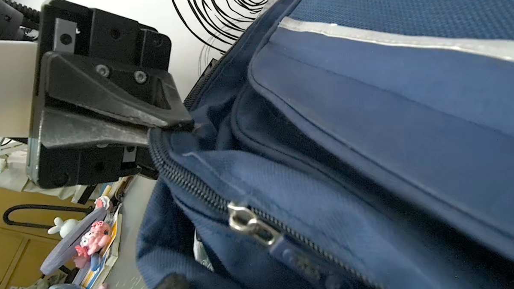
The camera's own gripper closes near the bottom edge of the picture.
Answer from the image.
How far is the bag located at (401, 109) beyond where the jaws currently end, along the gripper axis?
approx. 0.9 inches
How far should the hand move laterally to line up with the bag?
right: 1.5 inches
